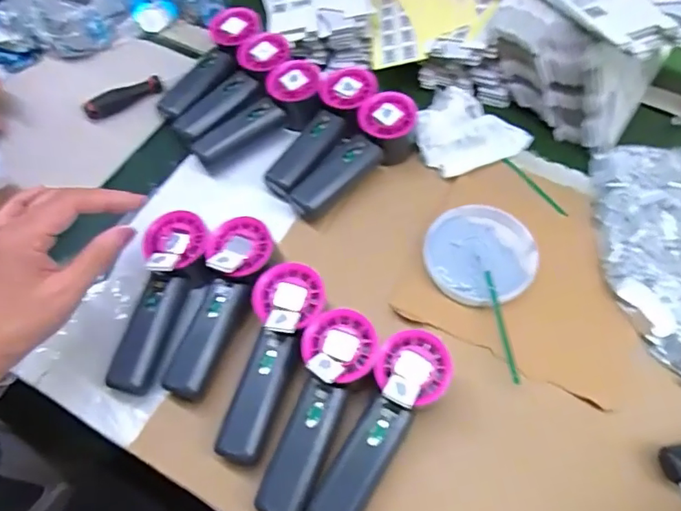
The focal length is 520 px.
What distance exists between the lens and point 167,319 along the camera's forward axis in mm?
448

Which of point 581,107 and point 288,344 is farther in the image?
point 581,107

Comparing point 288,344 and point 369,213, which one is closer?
point 288,344

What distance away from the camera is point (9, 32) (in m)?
0.699

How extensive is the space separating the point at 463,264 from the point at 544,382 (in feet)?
0.411

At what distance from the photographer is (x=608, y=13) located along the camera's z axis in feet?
1.572

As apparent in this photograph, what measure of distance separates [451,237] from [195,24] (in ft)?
1.527

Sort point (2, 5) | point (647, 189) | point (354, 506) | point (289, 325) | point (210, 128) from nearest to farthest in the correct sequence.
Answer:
point (354, 506)
point (289, 325)
point (647, 189)
point (210, 128)
point (2, 5)

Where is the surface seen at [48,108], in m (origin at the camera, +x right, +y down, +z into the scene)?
(-0.339, -0.171, 0.627)

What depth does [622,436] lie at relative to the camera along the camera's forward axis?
0.404 metres

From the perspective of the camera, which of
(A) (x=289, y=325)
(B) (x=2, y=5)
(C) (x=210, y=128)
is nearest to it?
(A) (x=289, y=325)

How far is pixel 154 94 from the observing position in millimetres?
619

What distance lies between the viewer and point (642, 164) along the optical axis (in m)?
0.534

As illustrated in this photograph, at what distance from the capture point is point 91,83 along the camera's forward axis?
0.636 m

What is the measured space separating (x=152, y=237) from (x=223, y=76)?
0.227 m

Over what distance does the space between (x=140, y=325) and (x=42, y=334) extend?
85mm

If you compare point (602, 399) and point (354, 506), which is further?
point (602, 399)

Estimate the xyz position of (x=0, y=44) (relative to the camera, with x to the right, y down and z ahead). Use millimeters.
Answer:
(-429, -267, 684)

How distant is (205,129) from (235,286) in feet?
0.658

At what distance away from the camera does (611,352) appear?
0.434m

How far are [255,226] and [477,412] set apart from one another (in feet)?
0.811

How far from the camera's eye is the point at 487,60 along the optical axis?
579 millimetres

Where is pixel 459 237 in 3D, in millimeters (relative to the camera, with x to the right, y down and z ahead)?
(115, -18, 497)
